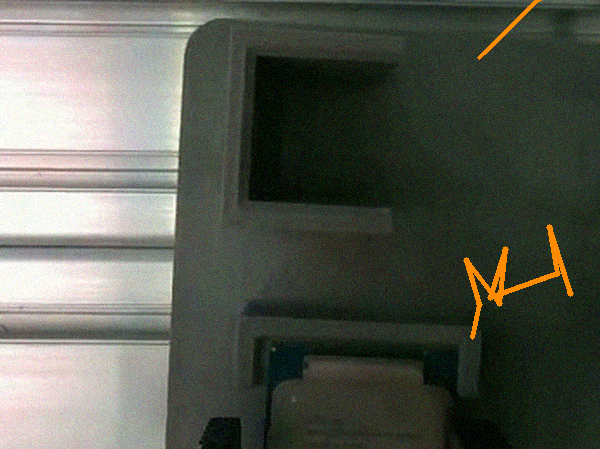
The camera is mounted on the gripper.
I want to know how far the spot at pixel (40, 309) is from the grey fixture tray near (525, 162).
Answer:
About 0.130 m apart.
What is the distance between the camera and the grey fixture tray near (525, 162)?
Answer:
0.165 m or so.
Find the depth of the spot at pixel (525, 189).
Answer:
Around 0.166 m.
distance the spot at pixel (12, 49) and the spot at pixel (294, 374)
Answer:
~0.108 m
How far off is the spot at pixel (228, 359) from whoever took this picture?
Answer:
It's about 0.169 m away.
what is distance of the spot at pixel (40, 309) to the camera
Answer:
I'd say 0.175 m.
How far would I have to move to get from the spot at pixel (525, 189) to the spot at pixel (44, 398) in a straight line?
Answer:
About 0.136 m, straight-line.
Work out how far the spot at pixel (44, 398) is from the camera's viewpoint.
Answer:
0.176 m, roughly.
